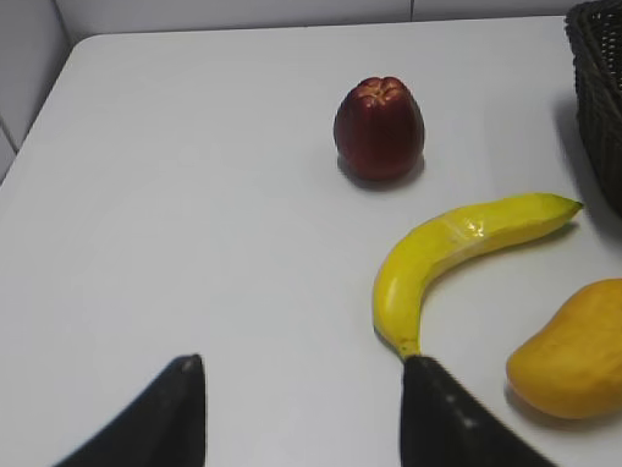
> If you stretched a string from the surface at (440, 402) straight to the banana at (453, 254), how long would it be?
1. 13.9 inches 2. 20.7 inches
1
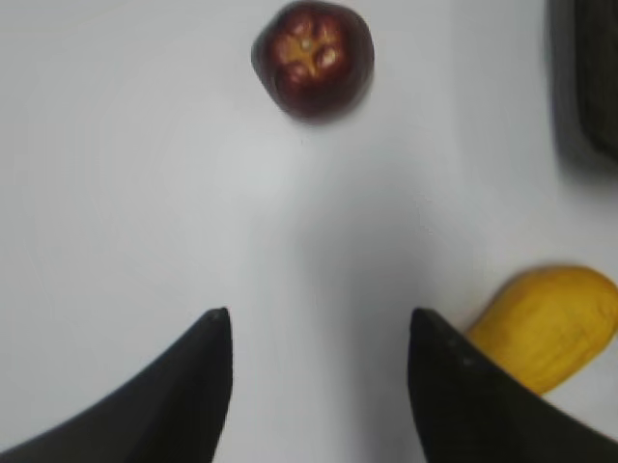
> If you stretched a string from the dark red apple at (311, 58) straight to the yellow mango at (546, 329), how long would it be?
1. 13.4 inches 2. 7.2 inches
2
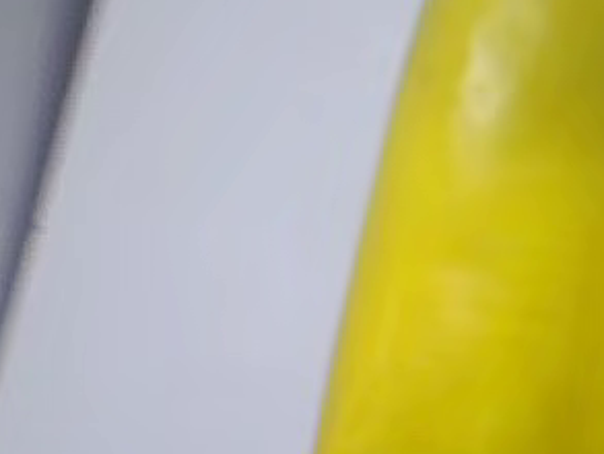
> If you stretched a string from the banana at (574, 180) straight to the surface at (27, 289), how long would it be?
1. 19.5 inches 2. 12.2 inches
1
